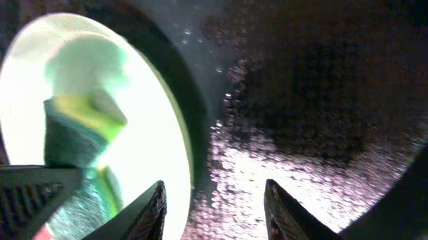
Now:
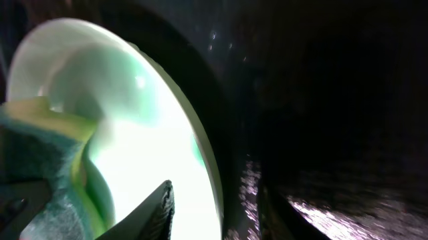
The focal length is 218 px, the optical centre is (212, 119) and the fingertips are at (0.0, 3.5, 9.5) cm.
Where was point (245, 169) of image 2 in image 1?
[210, 140]
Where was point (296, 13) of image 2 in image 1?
[247, 18]
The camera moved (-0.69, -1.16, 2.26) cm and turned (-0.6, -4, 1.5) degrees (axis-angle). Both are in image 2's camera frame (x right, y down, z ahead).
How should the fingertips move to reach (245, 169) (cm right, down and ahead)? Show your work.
In image 1: (210, 140)
Lens distortion: small
With the camera's turn undone = (210, 140) rotated by (0.6, 4, -1.5) degrees = (226, 138)
Shift in y = 138 - 169 = -31 px
Pixels from centre = 138 - 119 = 19 px
Depth = (focal length * move down - pixels from centre * move ahead) / shift = (218 * (-1.16) - 19 * 2.26) / (-31) = (-252.88 - 42.94) / (-31) = -295.82 / (-31) = 9.5 cm
Right of the camera = (x - centre x) * depth / focal length = (245 - 212) * 9.5 / 218 = 1.4 cm
Down from the camera = (y - centre y) * depth / focal length = (169 - 119) * 9.5 / 218 = 2.2 cm
From the fingertips = (right, down, depth) - fingertips = (1.4, 2.2, 9.5) - (0.0, 3.5, 9.5) = (1.4, -1.3, 0.0) cm
Between the fingers? maybe
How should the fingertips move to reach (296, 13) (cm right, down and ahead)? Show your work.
In image 1: (247, 18)
Lens distortion: small
With the camera's turn undone = (247, 18) rotated by (0.6, 4, -1.5) degrees = (260, 13)
Shift in x = 260 - 296 = -36 px
Pixels from centre = 260 - 212 = 48 px
Depth = (focal length * move right - pixels from centre * move ahead) / shift = (218 * (-0.69) - 48 * 2.26) / (-36) = (-150.42 - 108.48) / (-36) = -258.9 / (-36) = 7.2 cm
Right of the camera = (x - centre x) * depth / focal length = (296 - 212) * 7.2 / 218 = 2.8 cm
Down from the camera = (y - centre y) * depth / focal length = (13 - 119) * 7.2 / 218 = -3.5 cm
From the fingertips = (right, down, depth) - fingertips = (2.8, -3.5, 7.2) - (0.0, 3.5, 9.5) = (2.8, -7.0, -2.3) cm
Between the fingers? no
